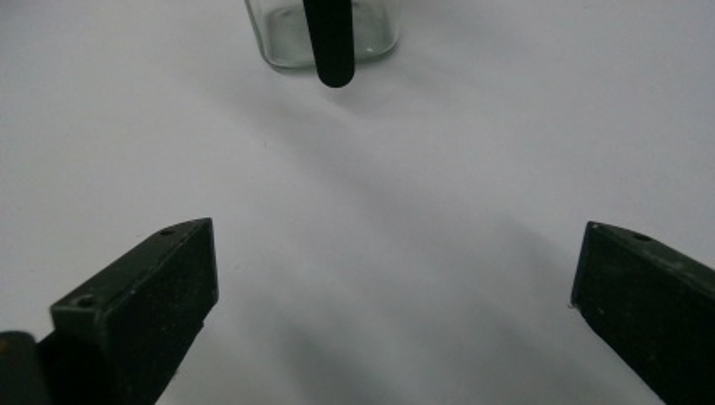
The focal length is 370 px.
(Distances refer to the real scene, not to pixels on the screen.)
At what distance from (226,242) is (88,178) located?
2.86 inches

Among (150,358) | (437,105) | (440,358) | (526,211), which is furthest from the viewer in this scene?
(437,105)

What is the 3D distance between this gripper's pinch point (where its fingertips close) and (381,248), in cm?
1.9

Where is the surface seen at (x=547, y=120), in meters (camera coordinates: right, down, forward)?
(0.082, -0.035, 0.157)

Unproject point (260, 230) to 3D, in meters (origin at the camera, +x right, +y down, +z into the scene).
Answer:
(-0.036, 0.010, 0.136)

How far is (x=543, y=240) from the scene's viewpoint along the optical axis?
0.126 meters

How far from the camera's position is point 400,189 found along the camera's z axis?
0.142 metres

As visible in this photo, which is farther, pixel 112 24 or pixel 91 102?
pixel 112 24

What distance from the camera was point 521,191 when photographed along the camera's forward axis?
13.8 centimetres

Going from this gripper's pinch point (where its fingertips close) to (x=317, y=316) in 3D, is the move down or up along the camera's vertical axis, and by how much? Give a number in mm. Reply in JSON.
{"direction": "down", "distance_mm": 30}

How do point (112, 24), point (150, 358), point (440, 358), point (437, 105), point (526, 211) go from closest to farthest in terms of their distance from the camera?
point (150, 358) → point (440, 358) → point (526, 211) → point (437, 105) → point (112, 24)

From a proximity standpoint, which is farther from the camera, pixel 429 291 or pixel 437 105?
pixel 437 105

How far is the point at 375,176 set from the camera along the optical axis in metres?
0.146

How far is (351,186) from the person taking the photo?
0.144m

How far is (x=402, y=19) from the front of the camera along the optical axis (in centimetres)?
20.7

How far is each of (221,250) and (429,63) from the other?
0.132 m

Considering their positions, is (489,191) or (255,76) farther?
(255,76)

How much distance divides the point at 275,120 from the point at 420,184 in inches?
2.87

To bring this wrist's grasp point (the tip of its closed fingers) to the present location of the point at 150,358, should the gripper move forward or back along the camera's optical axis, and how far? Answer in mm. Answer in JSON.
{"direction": "back", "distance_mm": 48}

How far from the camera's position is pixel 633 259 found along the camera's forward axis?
0.234 feet

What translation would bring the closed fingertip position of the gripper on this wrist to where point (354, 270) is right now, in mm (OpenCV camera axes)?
(-10, 17, 13)

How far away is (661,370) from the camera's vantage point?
0.066m

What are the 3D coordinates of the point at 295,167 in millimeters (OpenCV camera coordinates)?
(-25, -14, 151)

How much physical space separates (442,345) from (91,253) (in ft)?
0.421

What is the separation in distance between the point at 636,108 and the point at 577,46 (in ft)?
0.155

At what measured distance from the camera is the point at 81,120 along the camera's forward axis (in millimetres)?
174
